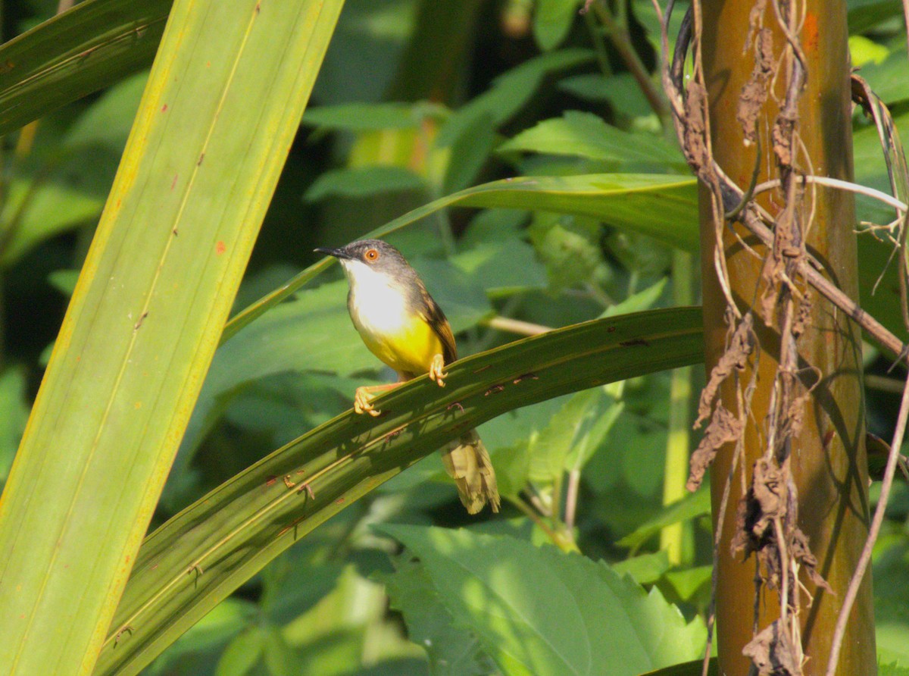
Work out how far the bird at (410,348) is from the camera's viewpoint. (Unit: cm)
57.2
Which is nearest the camera out of the point at (546,508) and the point at (760,537)?
point at (760,537)
From this vantage point, how far off is the point at (513,377)? (Unit: cm)
35.5
So how far is the point at (89,36) from the bird at (410,348)? (Unit: cm)
23.9
Where along the depth axis is the point at (89,36), counting from the camera? (Unit: cm)
35.7
